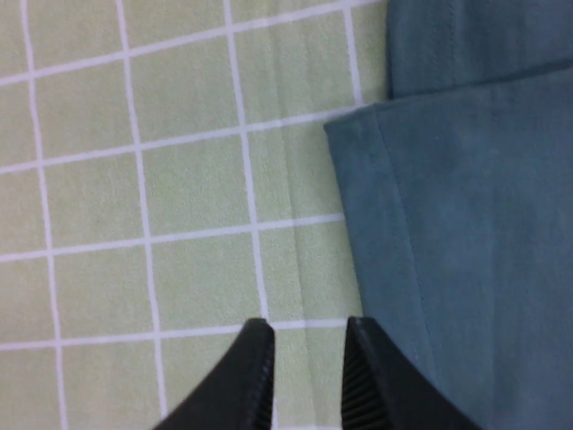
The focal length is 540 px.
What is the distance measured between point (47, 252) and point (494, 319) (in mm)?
185

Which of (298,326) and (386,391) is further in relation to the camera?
(298,326)

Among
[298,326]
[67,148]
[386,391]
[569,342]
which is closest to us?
[386,391]

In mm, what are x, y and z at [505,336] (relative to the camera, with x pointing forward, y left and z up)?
(184, -75, -42)

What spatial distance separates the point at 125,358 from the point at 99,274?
37mm

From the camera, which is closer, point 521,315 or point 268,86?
point 521,315

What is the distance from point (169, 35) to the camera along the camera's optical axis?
22.6cm

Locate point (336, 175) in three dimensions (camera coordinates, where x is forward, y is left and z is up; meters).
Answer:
(0.203, -0.019, 0.015)

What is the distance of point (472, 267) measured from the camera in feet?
0.617

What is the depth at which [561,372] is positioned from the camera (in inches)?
7.01

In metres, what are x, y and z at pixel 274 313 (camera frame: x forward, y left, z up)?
(0.210, 0.005, -0.038)

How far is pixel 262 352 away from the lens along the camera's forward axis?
0.097 m

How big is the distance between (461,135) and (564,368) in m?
0.086

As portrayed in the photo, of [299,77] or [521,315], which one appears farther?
[299,77]

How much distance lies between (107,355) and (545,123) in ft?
0.629

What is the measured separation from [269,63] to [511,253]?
0.115 metres

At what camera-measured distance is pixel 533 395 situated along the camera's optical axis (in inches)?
7.11

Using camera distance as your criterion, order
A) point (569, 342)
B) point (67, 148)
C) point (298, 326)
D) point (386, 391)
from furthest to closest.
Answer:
1. point (67, 148)
2. point (298, 326)
3. point (569, 342)
4. point (386, 391)

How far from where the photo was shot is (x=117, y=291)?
0.750 ft

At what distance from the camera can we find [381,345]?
99mm

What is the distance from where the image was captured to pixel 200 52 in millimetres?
222

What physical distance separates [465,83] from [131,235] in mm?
145

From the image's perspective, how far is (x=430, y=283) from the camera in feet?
0.631
